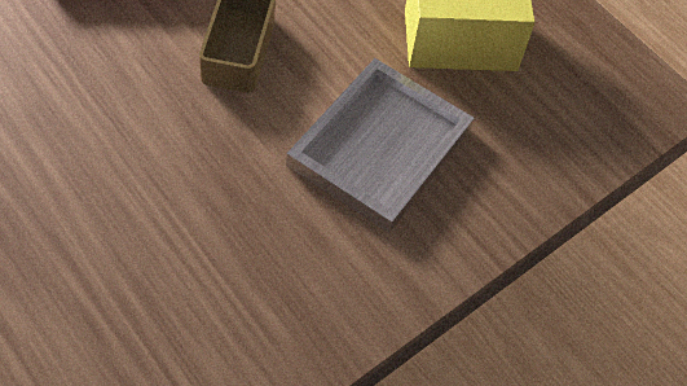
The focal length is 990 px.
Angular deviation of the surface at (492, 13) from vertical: 89 deg
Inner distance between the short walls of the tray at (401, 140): 84 mm
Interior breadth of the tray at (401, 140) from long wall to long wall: 66 mm
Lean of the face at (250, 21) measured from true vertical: 90 deg
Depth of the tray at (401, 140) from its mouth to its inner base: 8 mm
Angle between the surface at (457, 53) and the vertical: 0 deg
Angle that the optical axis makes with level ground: 59 deg
